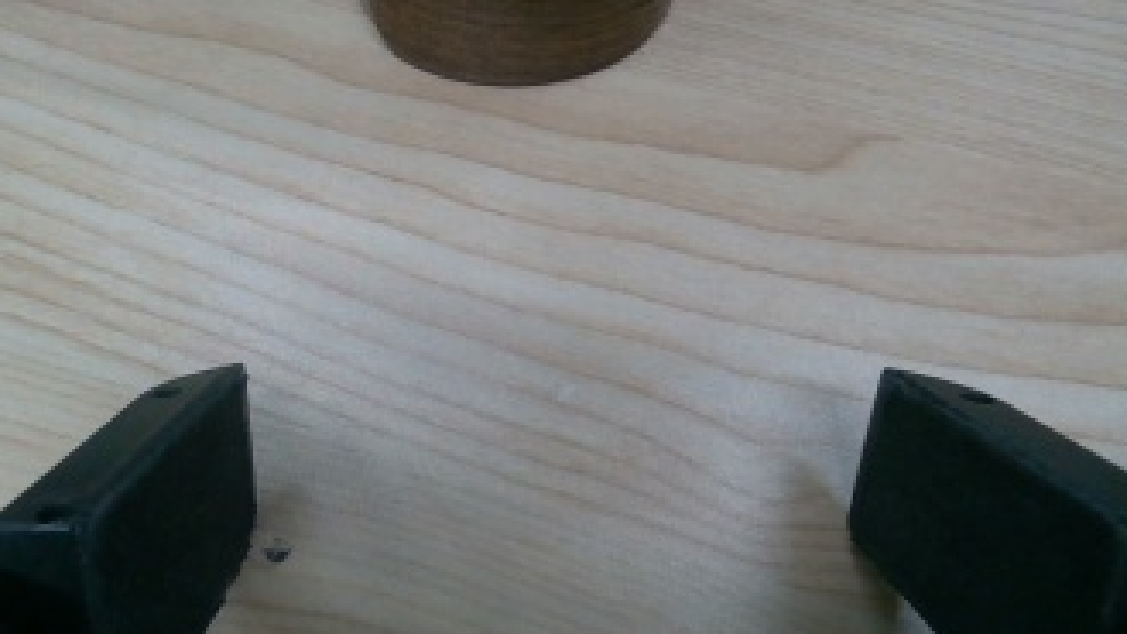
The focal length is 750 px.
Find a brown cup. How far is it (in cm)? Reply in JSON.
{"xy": [488, 25], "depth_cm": 12.8}
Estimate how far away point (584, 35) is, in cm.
13.2
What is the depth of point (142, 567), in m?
0.065
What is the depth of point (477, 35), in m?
0.131
